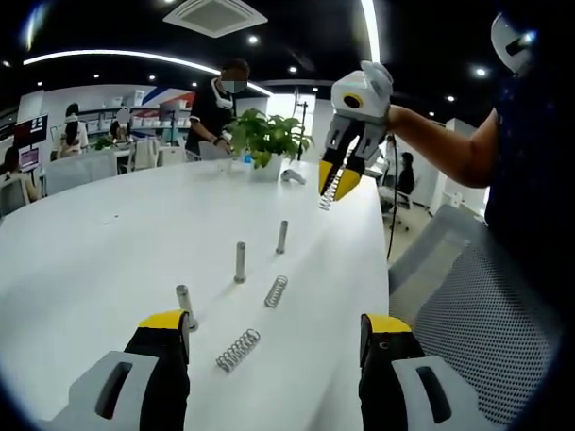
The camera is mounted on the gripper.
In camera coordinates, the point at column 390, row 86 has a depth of 190 millimeters.
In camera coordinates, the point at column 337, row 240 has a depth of 423 millimeters.
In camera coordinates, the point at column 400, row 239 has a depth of 2571 millimeters.
